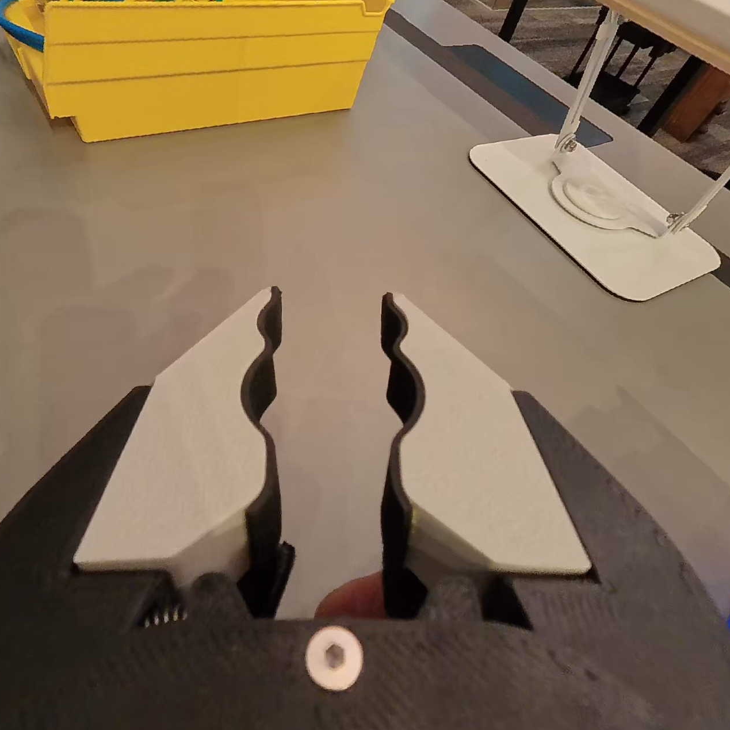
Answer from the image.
**Question:** Find which of the spot at pixel (245, 491) and the grey worktop near (199, 219) lies farther from the camera.
**Answer:** the grey worktop near (199, 219)

**Question:** Measure how far the spot at pixel (108, 558) and the grey worktop near (199, 219) are from each other. Give it in inches.
**Answer:** 12.3 in

**Question:** How far away does the spot at pixel (459, 188) sit from the point where this was shot (inches)?
**Answer:** 17.3 in

**Question:** What's the camera's distance to the spot at pixel (108, 558) (inches)?
**Answer:** 2.4 in

**Question:** Pick the nearer of the spot at pixel (466, 7) and the spot at pixel (218, 256).
**Answer:** the spot at pixel (218, 256)

**Question:** hey which is further back, the spot at pixel (209, 398) or the spot at pixel (81, 700)
**Answer:** the spot at pixel (209, 398)

